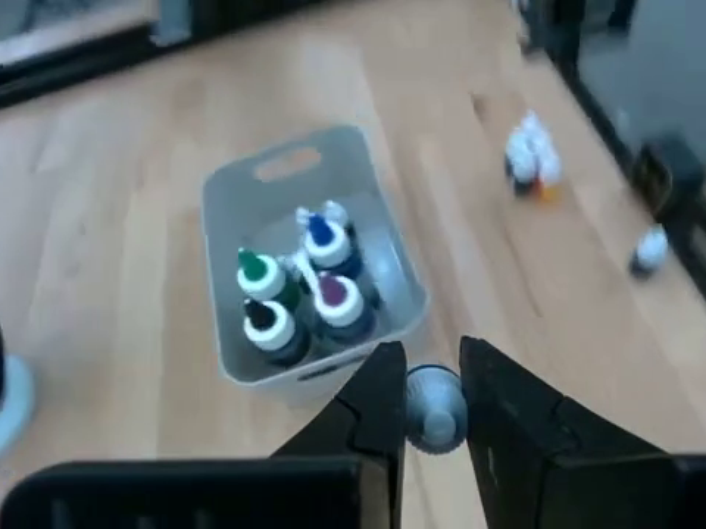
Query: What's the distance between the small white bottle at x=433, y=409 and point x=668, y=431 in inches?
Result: ~11.2in
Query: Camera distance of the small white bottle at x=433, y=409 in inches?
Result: ~3.6in
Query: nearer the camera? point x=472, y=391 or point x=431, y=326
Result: point x=472, y=391
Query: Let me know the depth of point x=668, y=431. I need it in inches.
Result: ~11.4in
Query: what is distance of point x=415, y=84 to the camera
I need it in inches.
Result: ~20.0in
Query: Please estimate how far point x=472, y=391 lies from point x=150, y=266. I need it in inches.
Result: ~17.2in
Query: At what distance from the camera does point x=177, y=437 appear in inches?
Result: ~14.7in
